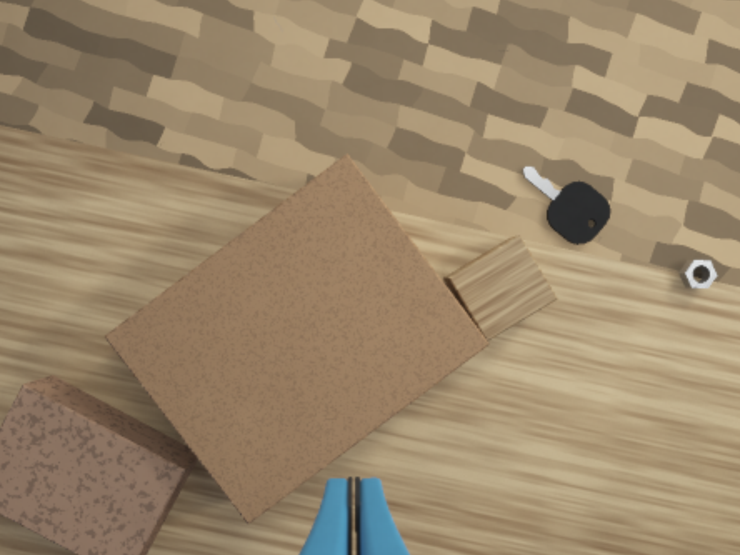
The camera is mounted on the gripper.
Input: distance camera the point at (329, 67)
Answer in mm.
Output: 306 mm
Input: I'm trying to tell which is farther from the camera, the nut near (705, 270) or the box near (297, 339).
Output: the nut
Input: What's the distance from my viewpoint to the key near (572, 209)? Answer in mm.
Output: 303 mm
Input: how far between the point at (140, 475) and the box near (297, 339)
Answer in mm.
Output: 94 mm
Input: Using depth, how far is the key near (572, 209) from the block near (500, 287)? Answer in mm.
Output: 56 mm
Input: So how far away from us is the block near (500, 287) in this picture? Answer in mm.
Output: 282 mm
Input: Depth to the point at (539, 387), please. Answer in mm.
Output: 304 mm
